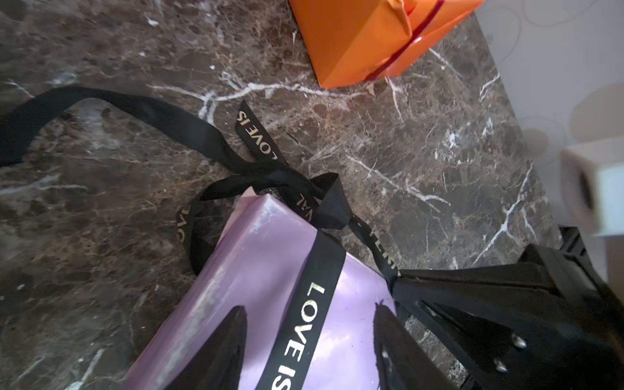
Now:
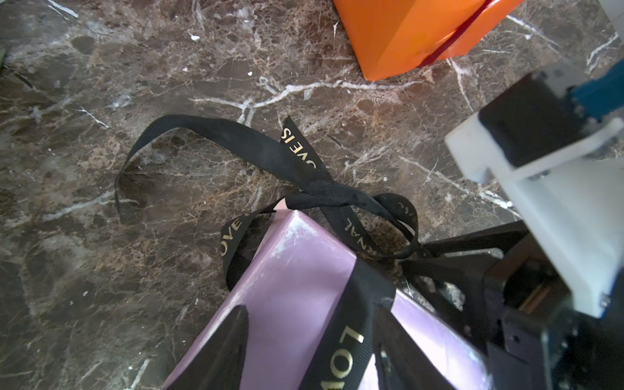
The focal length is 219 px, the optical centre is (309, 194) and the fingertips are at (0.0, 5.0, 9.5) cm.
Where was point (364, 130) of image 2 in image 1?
[318, 130]
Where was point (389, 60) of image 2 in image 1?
[340, 72]
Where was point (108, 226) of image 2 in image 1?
[49, 213]
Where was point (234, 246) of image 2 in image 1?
[189, 232]
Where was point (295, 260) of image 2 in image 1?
[270, 235]
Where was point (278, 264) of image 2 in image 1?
[256, 239]
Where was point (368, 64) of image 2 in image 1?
[322, 72]
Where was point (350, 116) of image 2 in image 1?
[307, 117]
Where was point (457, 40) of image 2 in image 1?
[393, 63]
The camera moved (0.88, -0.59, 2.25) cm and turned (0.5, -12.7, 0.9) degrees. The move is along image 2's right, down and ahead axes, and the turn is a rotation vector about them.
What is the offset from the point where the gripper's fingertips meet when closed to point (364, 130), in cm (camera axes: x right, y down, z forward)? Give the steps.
Match in image 1: (318, 130)
Lens distortion: small
Without the rotation = (318, 130) rotated by (-0.5, 12.7, -0.9) degrees = (367, 129)
Shift in x = 367 - 364 = 3 px, too small to triangulate
Depth: about 21.2 cm
Right of the camera: about 5.4 cm
Down from the camera: about -5.9 cm
From the fingertips = (right, down, depth) - fingertips = (5.4, -5.9, 21.2) - (0.0, 5.0, 9.5) = (5.4, -10.9, 11.7) cm
Would the fingertips close on that exact spot? no
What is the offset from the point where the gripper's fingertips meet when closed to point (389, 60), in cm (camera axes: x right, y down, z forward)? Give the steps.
Match in image 1: (340, 72)
Lens distortion: small
Without the rotation = (340, 72) rotated by (-0.5, 12.7, -0.9) degrees = (390, 67)
Shift in y = 67 - 60 = 7 px, too small to triangulate
Depth: about 19.6 cm
Right of the camera: about 7.2 cm
Down from the camera: about -11.3 cm
From the fingertips = (right, down, depth) - fingertips = (7.2, -11.3, 19.6) - (0.0, 5.0, 9.5) = (7.2, -16.3, 10.1) cm
Would the fingertips close on that exact spot? no
